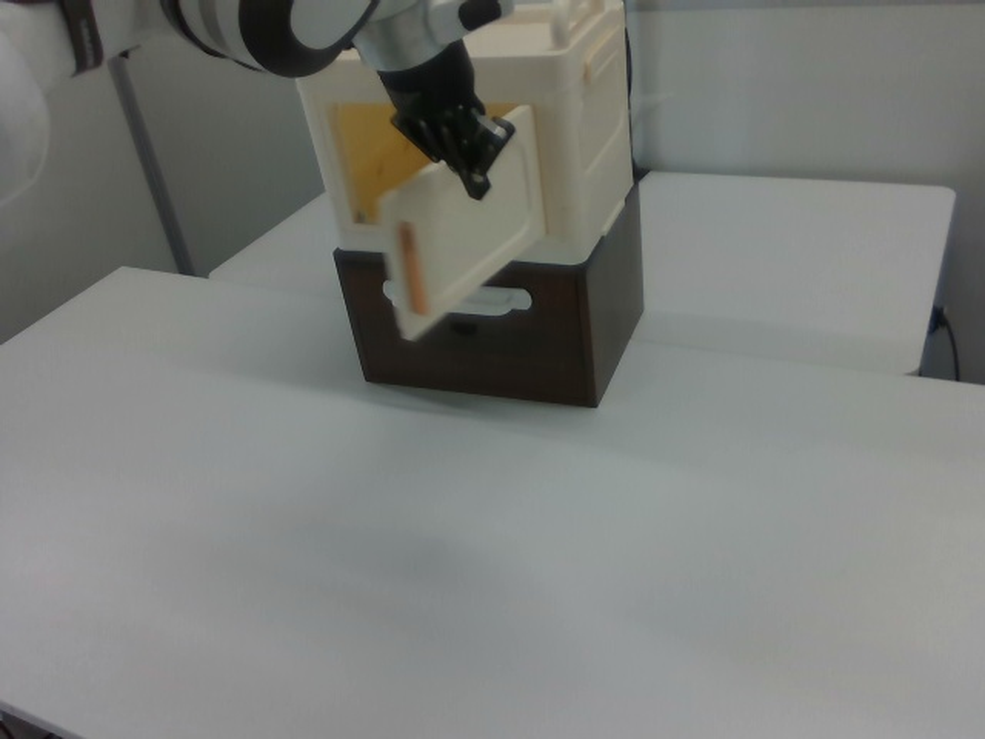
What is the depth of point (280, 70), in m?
0.63
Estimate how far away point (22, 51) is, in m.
0.53
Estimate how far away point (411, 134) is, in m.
0.85
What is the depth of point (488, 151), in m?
0.80
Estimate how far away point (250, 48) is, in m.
0.61
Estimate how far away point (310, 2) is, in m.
0.61
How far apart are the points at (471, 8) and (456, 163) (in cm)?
17.2
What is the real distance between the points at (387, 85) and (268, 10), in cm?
17.0
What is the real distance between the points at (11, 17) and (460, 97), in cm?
33.3
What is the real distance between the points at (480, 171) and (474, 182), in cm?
3.4
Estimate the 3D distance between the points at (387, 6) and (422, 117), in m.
0.11
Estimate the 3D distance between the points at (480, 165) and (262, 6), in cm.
27.3
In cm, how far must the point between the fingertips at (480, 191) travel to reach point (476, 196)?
1.3
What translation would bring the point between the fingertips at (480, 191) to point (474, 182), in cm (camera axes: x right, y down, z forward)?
-0.5, -0.4, -2.4
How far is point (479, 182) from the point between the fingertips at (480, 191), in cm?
2.7
